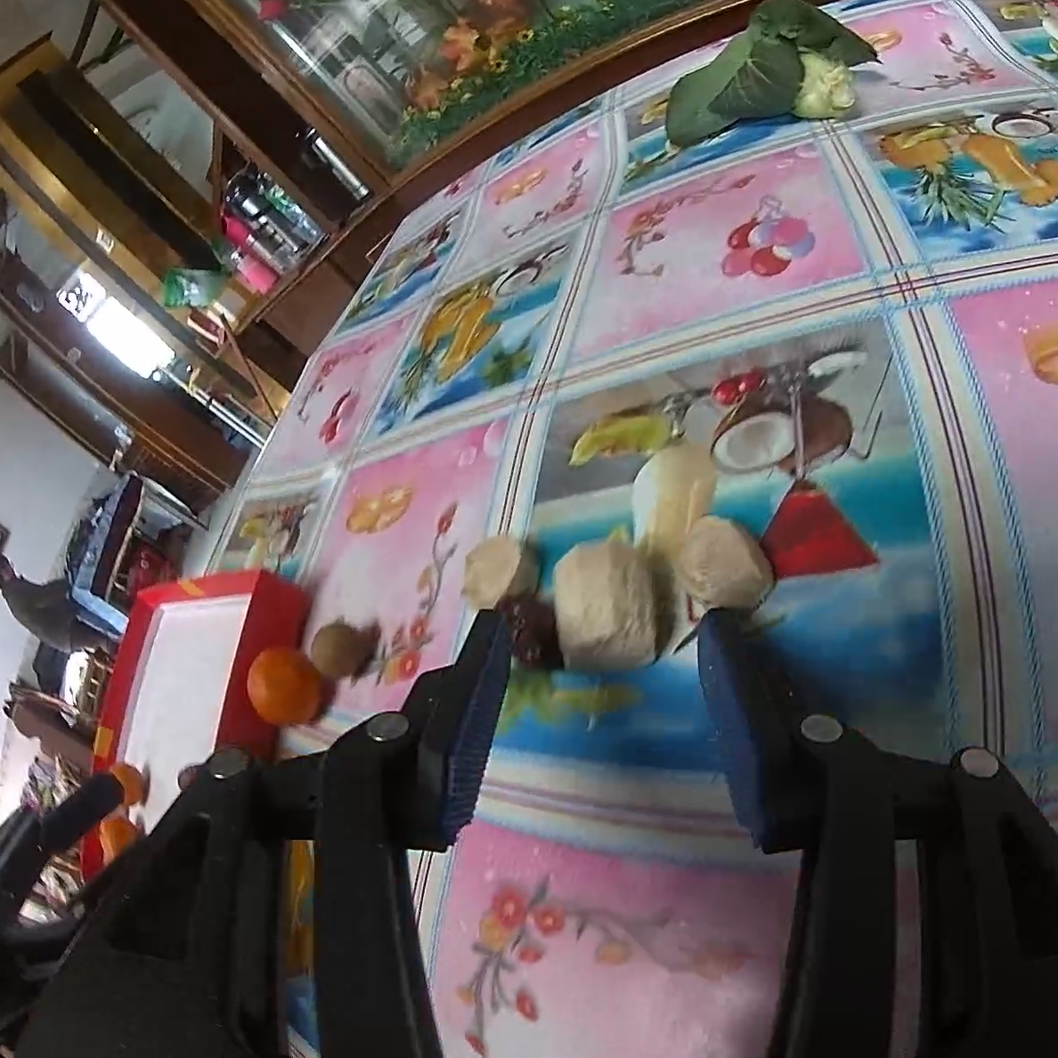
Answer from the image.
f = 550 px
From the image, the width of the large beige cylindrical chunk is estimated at 2.5 centimetres.
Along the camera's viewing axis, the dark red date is 14.8 centimetres out.
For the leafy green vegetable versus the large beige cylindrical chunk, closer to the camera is the large beige cylindrical chunk.
